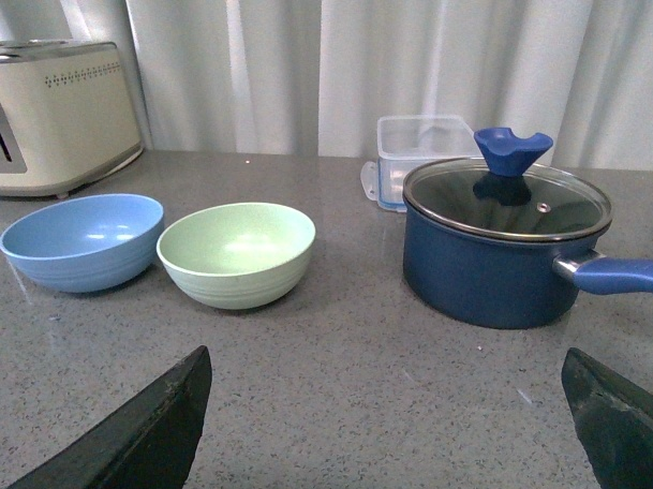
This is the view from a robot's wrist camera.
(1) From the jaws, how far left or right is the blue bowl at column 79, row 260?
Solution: left: 21.4 cm
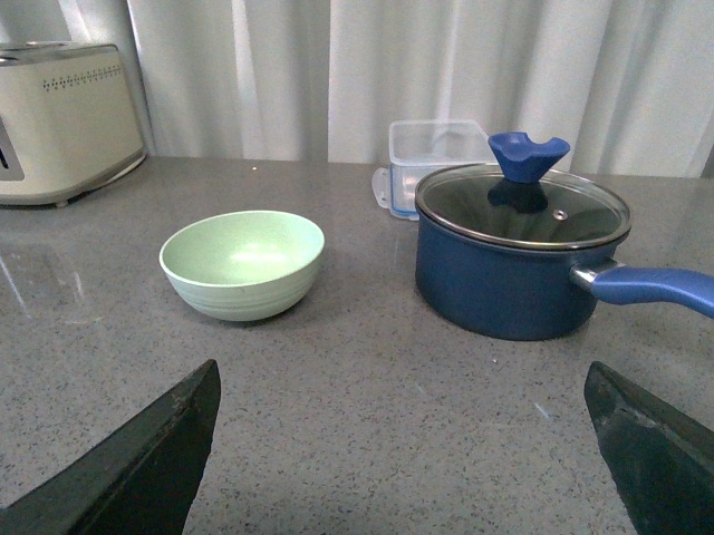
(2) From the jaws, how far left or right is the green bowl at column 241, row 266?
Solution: left: 11.8 cm
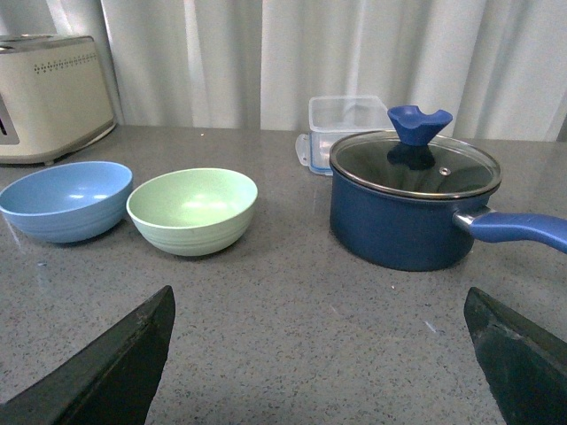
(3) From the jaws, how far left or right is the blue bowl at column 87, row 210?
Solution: left: 20.1 cm
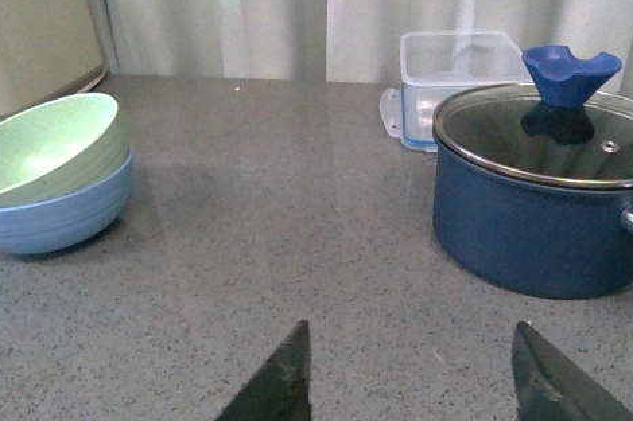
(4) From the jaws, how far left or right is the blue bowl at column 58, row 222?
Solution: left: 20.2 cm
